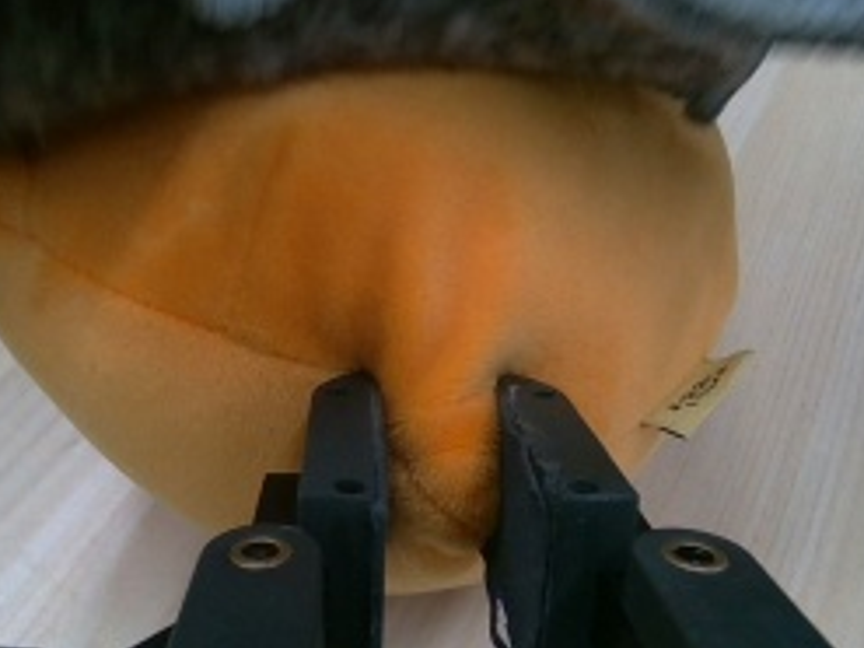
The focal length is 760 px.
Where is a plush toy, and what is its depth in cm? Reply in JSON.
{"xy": [267, 183], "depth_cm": 9.3}
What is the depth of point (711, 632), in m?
0.06
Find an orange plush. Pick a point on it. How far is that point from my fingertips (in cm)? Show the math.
Where the fingertips would meet: at (431, 450), depth ≈ 11.4 cm
Orange plush: at (442, 232), depth ≈ 8.3 cm
Forward = object depth − fingertip depth = 8.3 − 11.4 = -3.1 cm
Right of the fingertips ≈ -0.1 cm
Down from the fingertips ≈ -2.6 cm
Straight-line distance = √(forward² + right² + down²) = √((-3.1)² + (-0.1)² + (-2.6)²) = 4.0 cm
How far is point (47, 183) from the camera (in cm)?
9.3
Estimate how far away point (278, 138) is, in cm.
9.9
